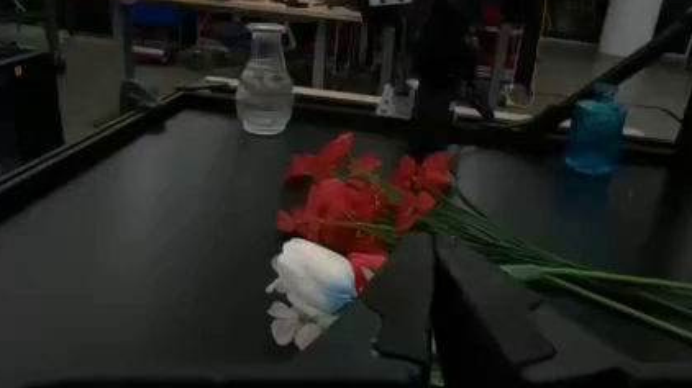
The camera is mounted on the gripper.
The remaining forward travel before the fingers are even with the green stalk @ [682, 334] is 221 mm.
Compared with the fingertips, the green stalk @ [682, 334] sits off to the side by 204 mm to the right.
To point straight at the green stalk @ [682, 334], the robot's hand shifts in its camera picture down.
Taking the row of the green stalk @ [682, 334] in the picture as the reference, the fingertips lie above it.
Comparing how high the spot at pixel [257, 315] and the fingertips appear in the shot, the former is lower.
